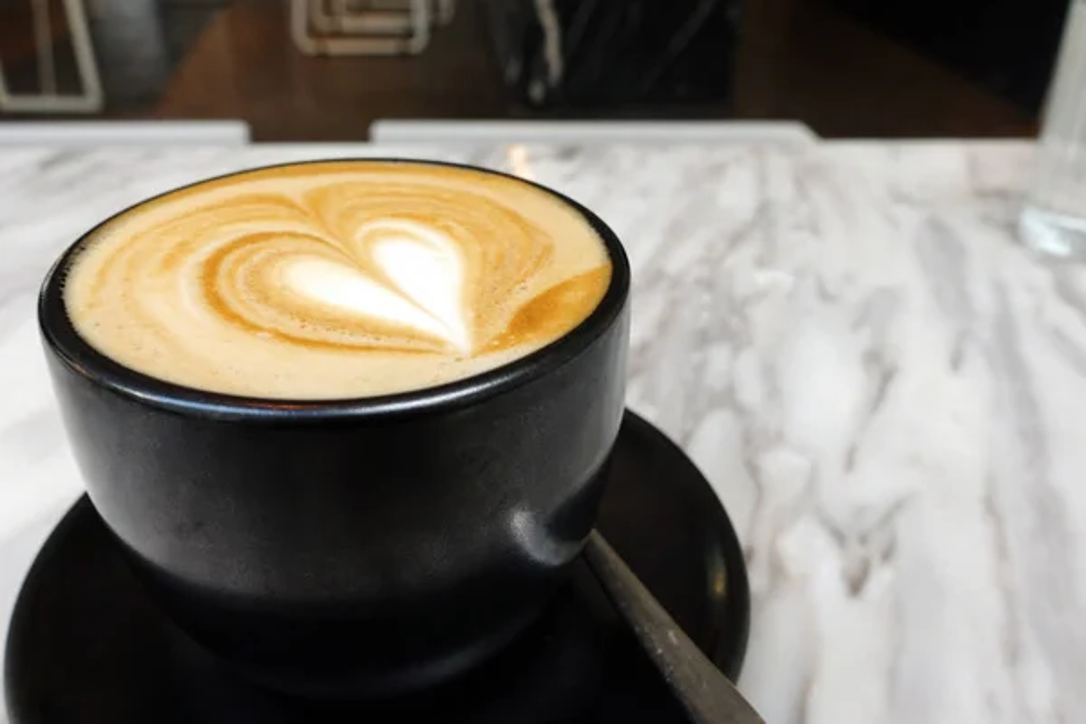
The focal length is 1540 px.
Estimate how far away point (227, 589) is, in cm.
27.5
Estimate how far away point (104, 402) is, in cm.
26.3
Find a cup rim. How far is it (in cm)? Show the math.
Location: (326, 408)
Edge pixels: (55, 353), (614, 321)
Size in pixels = √((614 − 55)² + (353 − 321)²) = 560 px
Actual size ≈ 9.5 cm
Depth = focal length × actual size / size in pixels = 1540 × 9.5 / 560 = 26.1 cm
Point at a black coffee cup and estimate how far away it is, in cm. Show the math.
Location: (353, 502)
Edge pixels: (98, 507), (598, 491)
Size in pixels = √((598 − 98)² + (507 − 491)²) = 500 px
Actual size ≈ 8.8 cm
Depth = focal length × actual size / size in pixels = 1540 × 8.8 / 500 = 27.1 cm
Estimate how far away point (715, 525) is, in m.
0.333
